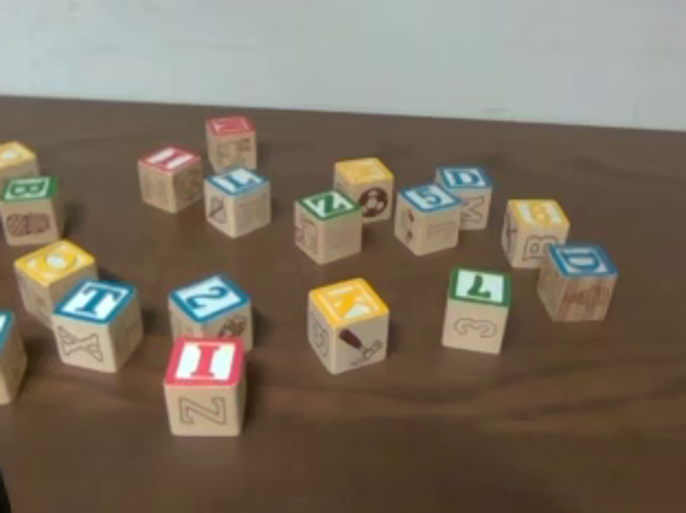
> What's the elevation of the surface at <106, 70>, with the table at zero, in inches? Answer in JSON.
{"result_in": 1.0}
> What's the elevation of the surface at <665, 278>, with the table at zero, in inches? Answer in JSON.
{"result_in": 0.0}
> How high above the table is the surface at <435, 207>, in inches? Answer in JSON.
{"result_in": 1.1}
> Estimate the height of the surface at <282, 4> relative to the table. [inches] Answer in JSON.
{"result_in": 3.4}
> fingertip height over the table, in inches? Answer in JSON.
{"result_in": 6.1}
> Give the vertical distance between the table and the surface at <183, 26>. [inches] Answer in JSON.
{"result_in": 2.6}
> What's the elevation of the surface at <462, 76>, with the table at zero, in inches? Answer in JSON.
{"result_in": 1.3}
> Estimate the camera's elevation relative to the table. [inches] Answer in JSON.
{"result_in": 9.3}
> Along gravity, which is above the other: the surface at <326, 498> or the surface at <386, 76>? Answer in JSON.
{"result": "surface at <386, 76>"}
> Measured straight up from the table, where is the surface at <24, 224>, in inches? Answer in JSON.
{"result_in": 0.7}
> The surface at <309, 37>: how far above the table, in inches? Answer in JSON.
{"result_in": 2.4}
